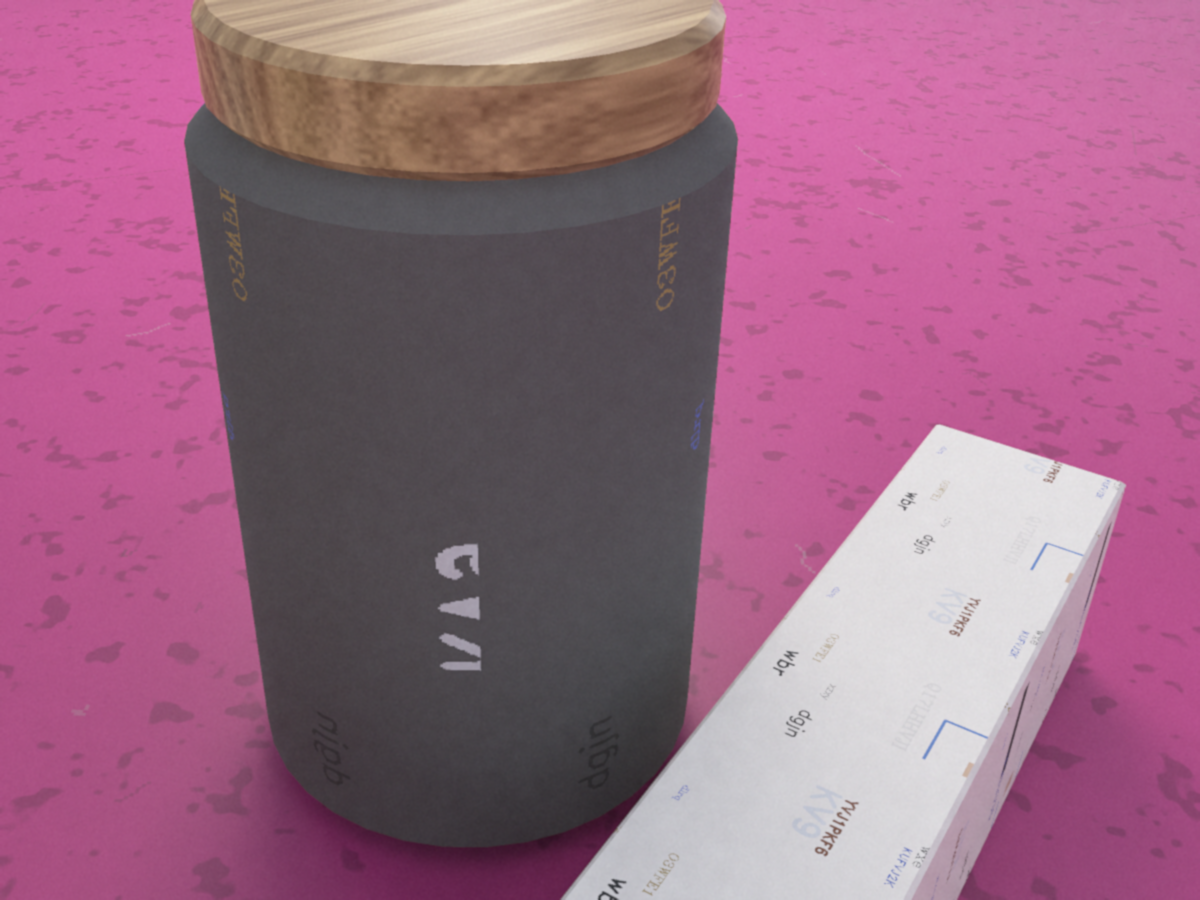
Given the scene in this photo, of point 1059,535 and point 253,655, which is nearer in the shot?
point 1059,535

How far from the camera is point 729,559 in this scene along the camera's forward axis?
0.31m

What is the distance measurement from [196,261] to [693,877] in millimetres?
320

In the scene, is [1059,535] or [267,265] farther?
[1059,535]

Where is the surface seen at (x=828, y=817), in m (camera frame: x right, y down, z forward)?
(0.032, 0.052, 0.188)

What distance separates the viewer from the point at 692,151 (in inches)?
7.33

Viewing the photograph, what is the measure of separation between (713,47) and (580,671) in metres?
0.10

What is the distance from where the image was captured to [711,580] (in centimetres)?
30.5

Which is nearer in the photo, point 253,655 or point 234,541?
point 253,655

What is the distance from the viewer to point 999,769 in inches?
8.82

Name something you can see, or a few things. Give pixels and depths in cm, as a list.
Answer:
- jar (467, 387): 18.0 cm

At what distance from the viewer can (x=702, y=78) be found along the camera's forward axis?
0.597 ft

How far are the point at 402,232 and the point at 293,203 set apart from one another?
1.6 centimetres

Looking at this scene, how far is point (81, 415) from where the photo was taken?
1.167ft

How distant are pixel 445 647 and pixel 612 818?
6.0 cm

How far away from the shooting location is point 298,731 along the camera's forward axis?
0.23m

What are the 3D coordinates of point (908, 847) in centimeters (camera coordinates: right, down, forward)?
(4.3, 5.5, 18.4)

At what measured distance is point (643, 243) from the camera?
0.18 metres
